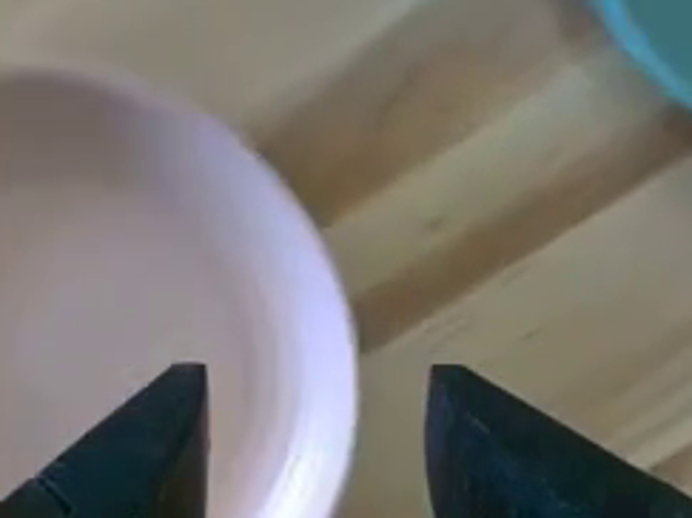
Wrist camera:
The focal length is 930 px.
From this vantage point, how far off is the spot at pixel (522, 368)? Reply in plain English.

From the lens, the spot at pixel (522, 368) is about 317 millimetres away.

Find the depth of the spot at pixel (118, 348). Reply in plain English.

From where the picture was taken, the spot at pixel (118, 348) is about 290 millimetres away.

How far does the camera sit from the spot at pixel (494, 357)? Reply in plain English.

The depth of the spot at pixel (494, 357) is 315 millimetres.

